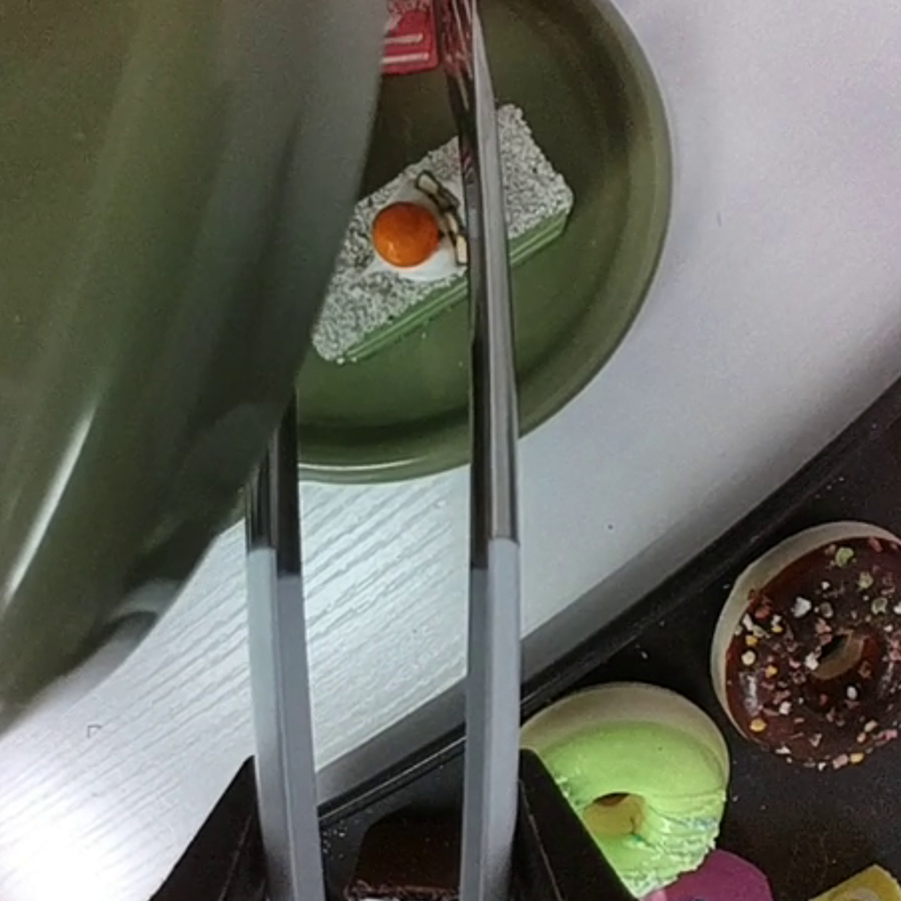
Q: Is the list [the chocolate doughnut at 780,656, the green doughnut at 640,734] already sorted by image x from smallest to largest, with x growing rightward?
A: No
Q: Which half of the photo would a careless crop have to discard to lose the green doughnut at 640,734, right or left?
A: Right
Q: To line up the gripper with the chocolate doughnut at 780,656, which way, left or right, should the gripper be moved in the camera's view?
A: Right
